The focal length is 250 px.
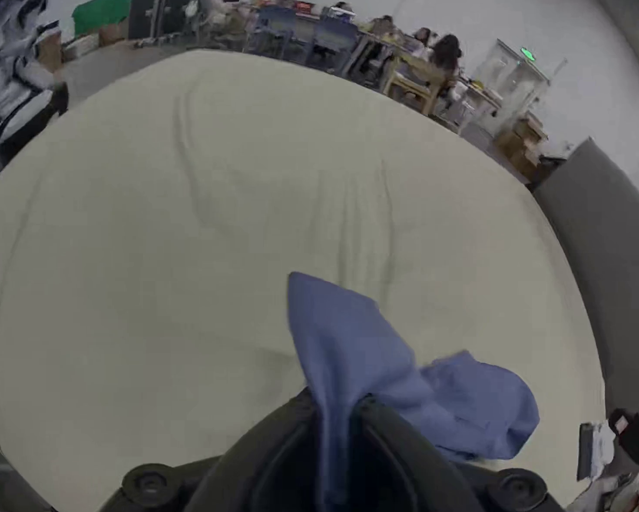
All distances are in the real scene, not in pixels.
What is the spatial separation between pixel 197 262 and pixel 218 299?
0.190 feet

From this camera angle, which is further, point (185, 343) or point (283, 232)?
point (283, 232)

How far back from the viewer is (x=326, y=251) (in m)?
0.347

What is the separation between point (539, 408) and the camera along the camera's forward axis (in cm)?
27.8

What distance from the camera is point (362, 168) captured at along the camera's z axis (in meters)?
0.504

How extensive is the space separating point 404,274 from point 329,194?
184 mm

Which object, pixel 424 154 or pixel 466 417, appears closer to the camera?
pixel 466 417

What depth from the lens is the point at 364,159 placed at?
528 mm

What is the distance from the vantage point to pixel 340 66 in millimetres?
2654

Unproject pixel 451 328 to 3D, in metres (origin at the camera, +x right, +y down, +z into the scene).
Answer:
(0.202, 0.108, 0.331)

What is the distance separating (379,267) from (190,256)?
261 mm

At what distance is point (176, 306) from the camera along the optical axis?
0.808 ft

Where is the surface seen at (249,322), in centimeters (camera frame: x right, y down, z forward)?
(-7.9, 7.2, 26.1)

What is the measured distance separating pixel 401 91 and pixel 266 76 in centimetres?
266.8

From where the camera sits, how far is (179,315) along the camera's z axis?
0.795 ft

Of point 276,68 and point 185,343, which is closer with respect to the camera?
point 185,343

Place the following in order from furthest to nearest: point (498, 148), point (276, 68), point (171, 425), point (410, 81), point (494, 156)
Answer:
point (498, 148) > point (494, 156) > point (410, 81) > point (276, 68) > point (171, 425)

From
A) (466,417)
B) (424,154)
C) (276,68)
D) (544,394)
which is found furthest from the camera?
(276,68)

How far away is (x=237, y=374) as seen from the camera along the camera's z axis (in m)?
0.226

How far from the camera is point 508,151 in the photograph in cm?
426.4

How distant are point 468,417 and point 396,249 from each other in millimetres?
275

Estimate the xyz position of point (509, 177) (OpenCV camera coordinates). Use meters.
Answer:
(0.961, -0.435, 0.992)

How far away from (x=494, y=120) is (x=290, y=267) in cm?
714.8
